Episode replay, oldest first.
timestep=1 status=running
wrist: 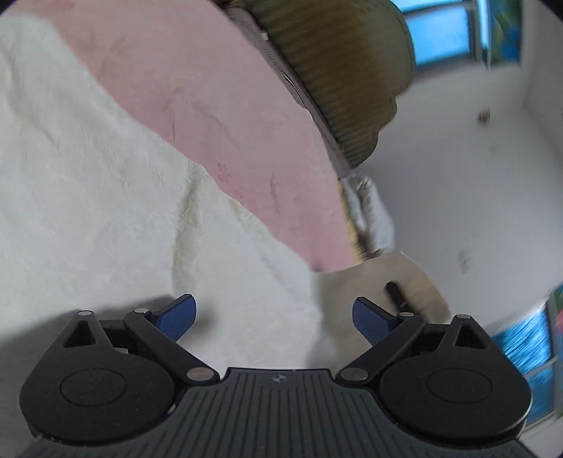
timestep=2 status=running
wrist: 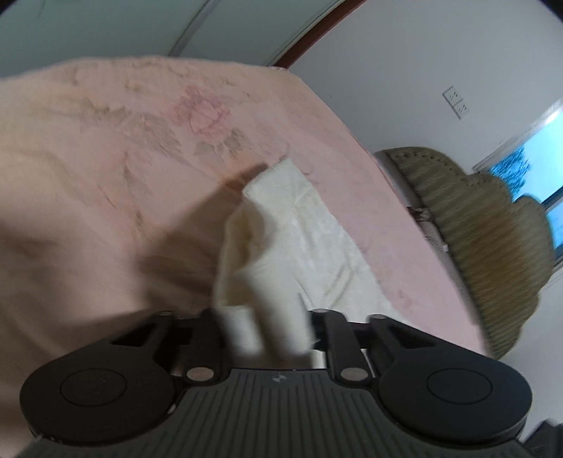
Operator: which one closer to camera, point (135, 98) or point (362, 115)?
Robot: That would be point (135, 98).
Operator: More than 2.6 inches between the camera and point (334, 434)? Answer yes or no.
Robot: No
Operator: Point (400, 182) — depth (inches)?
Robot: 58 inches from the camera.
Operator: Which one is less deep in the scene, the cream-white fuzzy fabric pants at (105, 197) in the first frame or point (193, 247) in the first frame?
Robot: That's the cream-white fuzzy fabric pants at (105, 197) in the first frame.
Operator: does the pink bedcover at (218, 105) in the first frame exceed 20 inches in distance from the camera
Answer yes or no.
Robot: No
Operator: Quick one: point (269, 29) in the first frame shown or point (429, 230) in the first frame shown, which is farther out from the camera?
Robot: point (429, 230) in the first frame shown
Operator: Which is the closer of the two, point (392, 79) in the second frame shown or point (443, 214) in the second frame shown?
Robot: I'd say point (392, 79) in the second frame shown.
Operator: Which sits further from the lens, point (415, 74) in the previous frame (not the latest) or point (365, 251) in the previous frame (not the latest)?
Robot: Point (415, 74) in the previous frame (not the latest) is more distant.
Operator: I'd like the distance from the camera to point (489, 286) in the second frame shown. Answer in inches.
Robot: The depth is 57 inches.
